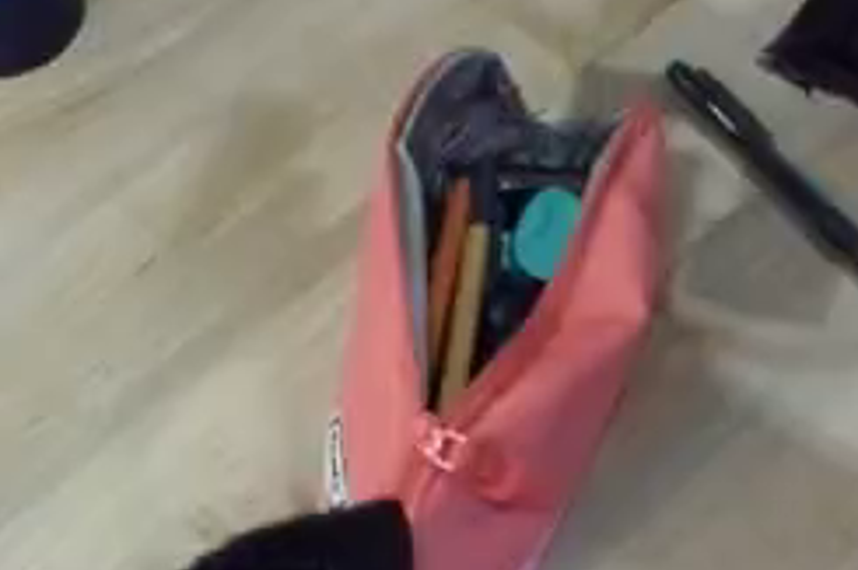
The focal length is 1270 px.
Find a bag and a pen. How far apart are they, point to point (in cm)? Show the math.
Bag: at (478, 452), depth ~ 42.5 cm
Pen: at (712, 103), depth ~ 55.0 cm
Offset across the image ~ 18.5 cm
Depth offset = 55.0 - 42.5 = 12.5 cm
Straight-line distance = sqrt(offset across the image**2 + depth offset**2) = sqrt(18.5**2 + 12.5**2) = 22.3 cm
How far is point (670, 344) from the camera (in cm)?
52.4
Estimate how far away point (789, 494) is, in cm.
50.3
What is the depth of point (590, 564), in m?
0.50
